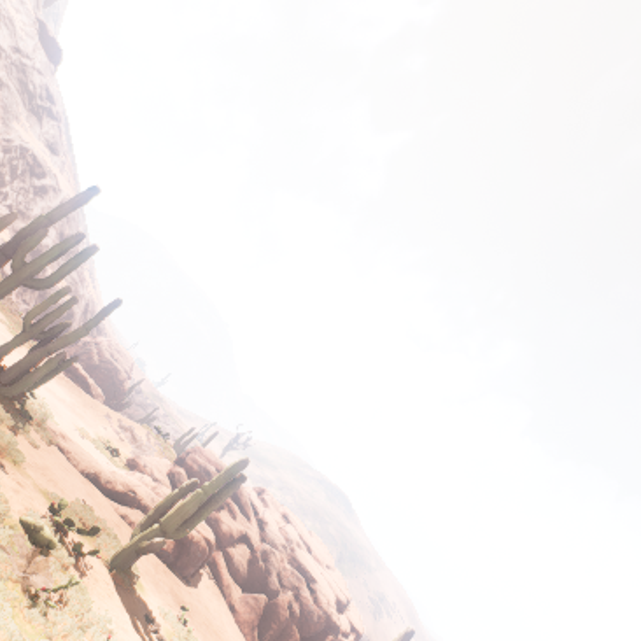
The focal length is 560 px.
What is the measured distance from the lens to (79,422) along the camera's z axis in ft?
73.4

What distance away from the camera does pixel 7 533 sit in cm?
735

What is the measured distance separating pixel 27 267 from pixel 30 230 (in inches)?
47.7

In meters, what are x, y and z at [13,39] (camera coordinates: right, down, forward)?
(-26.63, -24.13, 47.13)

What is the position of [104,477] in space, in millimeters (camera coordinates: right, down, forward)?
(-6566, 4722, 16430)

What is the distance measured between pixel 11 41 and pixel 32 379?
4566 cm

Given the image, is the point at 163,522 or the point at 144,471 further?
the point at 144,471

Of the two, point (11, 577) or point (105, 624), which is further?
point (105, 624)

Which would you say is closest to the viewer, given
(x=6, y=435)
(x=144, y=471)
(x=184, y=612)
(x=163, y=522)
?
(x=6, y=435)

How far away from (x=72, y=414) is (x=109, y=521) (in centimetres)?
940

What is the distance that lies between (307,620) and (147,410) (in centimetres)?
4490

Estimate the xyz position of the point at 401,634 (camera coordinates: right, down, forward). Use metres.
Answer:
(1.70, 6.80, 12.11)

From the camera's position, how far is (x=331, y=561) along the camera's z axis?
96.4ft

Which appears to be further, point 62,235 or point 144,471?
point 62,235

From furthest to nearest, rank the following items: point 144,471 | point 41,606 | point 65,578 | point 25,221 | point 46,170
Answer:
point 46,170 → point 25,221 → point 144,471 → point 65,578 → point 41,606

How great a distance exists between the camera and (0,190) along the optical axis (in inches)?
1618

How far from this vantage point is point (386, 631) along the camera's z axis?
71767 mm

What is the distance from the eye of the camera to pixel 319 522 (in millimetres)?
79147

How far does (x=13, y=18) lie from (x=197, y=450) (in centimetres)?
4463

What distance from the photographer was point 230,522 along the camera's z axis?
2329 cm

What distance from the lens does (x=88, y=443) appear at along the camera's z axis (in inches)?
826

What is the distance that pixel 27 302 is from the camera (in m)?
41.6

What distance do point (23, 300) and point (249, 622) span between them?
103 feet
